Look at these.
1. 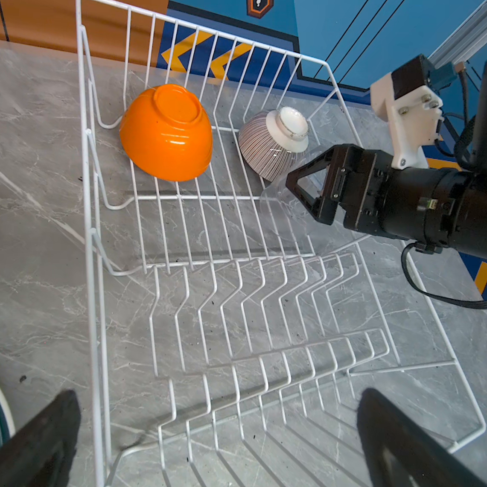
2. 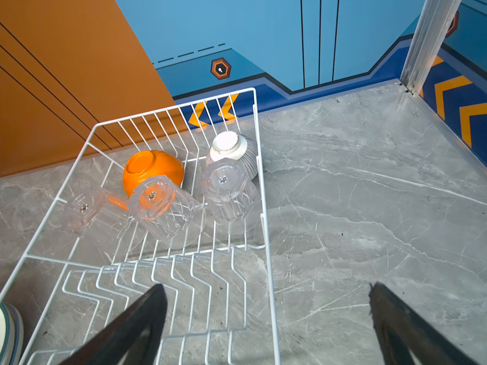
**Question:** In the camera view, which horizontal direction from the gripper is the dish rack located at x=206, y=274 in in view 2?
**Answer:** left

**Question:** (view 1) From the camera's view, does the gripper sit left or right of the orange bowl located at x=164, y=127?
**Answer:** right

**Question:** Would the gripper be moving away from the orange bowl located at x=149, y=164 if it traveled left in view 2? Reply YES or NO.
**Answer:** NO

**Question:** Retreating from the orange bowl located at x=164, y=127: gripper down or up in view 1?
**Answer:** down

